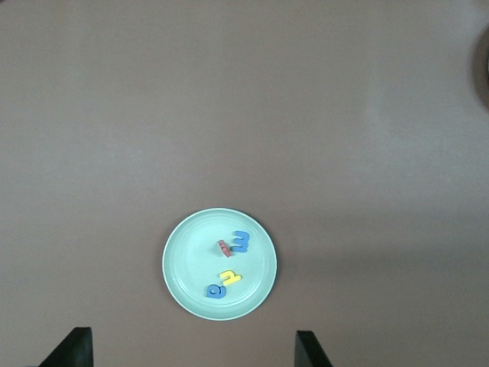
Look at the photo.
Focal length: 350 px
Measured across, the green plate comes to 0.20m.
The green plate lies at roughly 0.63m from the camera.
